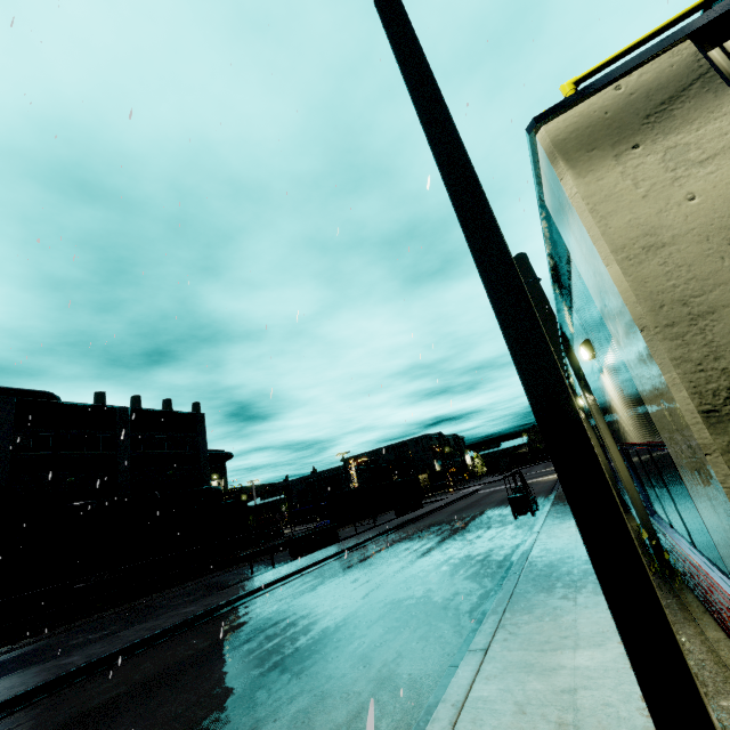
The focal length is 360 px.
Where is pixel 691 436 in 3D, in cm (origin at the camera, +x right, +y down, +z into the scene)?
(184, 40, 206)

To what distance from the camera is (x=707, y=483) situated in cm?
212

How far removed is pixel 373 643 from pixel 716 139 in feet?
30.6

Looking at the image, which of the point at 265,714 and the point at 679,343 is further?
the point at 265,714

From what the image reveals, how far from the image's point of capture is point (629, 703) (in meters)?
3.89

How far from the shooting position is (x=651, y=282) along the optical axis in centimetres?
219

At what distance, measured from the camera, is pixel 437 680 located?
226 inches

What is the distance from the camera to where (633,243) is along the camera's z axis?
89.6 inches

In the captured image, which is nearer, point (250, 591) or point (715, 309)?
point (715, 309)

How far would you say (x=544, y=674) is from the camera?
15.6 feet

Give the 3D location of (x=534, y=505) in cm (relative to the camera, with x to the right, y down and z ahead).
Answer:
(909, 756, 1958)

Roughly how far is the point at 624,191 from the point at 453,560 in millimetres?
14013

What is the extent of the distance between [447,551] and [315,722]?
11.1 m

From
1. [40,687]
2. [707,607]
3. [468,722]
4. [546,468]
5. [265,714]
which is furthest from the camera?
[546,468]

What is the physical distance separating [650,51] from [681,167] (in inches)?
33.7

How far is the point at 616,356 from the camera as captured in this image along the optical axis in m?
4.41

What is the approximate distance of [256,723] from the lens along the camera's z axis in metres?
5.76

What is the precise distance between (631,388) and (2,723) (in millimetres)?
14394

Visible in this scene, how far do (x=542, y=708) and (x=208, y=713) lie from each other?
19.0 feet

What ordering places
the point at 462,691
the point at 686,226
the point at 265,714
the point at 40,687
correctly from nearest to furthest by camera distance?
the point at 686,226
the point at 462,691
the point at 265,714
the point at 40,687

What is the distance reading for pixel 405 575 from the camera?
1300cm

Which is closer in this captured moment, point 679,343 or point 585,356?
point 679,343

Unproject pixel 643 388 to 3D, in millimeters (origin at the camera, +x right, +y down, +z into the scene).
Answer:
(2061, 173, 2697)
